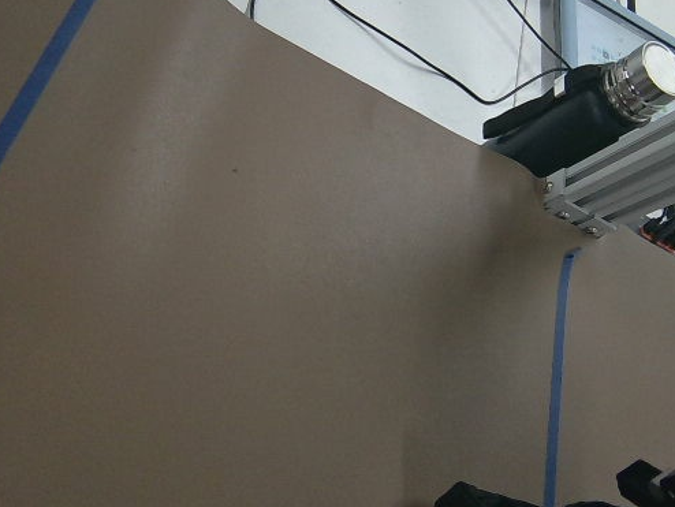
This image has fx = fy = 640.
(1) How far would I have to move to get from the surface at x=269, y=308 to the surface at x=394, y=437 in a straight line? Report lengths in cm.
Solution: 11.2
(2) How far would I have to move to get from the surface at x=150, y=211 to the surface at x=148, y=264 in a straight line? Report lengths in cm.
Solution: 3.2
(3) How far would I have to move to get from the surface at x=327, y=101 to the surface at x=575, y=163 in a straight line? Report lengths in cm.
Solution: 22.0
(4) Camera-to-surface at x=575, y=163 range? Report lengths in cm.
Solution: 52.0
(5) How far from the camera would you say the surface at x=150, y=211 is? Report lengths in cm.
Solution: 37.5
